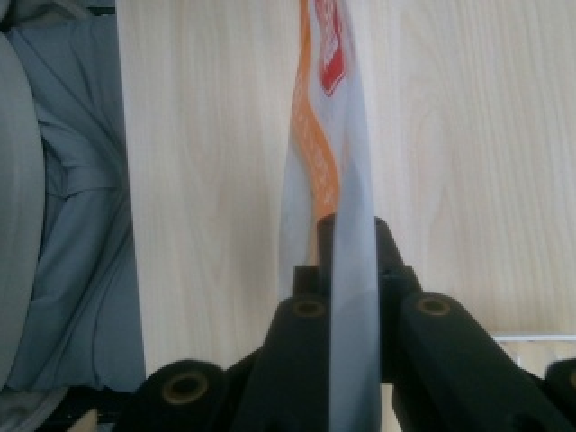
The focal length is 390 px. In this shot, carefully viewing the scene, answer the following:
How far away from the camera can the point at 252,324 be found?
31.8 centimetres

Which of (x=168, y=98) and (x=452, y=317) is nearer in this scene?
(x=452, y=317)

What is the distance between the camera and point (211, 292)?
31.9 cm

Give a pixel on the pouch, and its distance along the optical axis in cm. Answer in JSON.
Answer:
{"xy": [333, 135], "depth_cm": 11.9}

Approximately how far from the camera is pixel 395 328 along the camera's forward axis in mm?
78

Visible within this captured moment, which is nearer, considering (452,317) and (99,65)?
(452,317)

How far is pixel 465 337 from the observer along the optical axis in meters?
0.064

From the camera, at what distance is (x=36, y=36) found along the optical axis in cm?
39.8

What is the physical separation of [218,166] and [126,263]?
0.485 ft

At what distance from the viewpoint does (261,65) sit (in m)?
0.331

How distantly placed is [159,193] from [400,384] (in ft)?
0.931

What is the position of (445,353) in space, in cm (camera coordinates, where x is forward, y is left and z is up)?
(6.0, -2.5, -2.2)

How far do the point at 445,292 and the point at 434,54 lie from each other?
0.681 feet

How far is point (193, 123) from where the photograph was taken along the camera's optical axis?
327 millimetres

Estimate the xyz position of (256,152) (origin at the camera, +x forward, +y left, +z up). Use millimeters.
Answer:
(326, 26, 53)

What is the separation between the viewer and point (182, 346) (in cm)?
31.6

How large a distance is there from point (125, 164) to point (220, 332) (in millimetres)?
177

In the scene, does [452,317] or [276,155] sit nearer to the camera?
[452,317]
